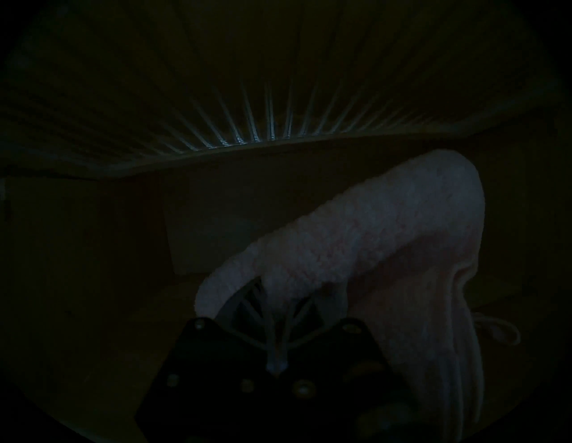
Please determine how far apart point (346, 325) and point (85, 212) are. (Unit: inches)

8.8 in.

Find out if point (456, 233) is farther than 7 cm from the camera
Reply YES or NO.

YES.

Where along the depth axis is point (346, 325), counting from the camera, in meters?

0.081 m.

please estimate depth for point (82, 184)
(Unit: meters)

0.163 m.

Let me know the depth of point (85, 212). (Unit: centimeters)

16.5 cm.

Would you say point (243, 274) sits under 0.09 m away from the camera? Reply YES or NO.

NO.

